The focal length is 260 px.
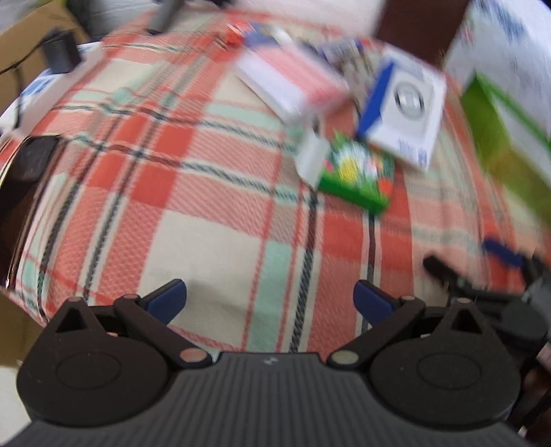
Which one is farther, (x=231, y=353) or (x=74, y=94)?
(x=74, y=94)

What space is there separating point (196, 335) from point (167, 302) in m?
0.045

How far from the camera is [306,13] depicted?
0.392 meters

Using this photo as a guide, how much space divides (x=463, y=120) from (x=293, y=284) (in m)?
0.379

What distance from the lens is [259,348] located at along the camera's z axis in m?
0.146

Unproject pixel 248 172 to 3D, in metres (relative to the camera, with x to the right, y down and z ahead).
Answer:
(-0.016, -0.039, 0.197)

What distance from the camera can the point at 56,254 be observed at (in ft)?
0.491

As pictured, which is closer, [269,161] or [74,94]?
[269,161]

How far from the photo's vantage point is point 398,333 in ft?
0.224

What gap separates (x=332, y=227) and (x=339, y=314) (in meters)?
0.063

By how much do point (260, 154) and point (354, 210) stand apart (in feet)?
0.292

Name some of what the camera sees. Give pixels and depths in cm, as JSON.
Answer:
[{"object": "green box", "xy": [355, 175], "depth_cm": 18.4}]

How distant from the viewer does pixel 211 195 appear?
18.4cm

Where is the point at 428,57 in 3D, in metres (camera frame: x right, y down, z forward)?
(0.341, -0.354, 0.382)

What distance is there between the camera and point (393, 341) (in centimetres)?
6.6

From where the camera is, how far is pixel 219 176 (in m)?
0.192

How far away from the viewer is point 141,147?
7.74 inches

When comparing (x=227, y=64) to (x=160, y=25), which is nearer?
(x=227, y=64)
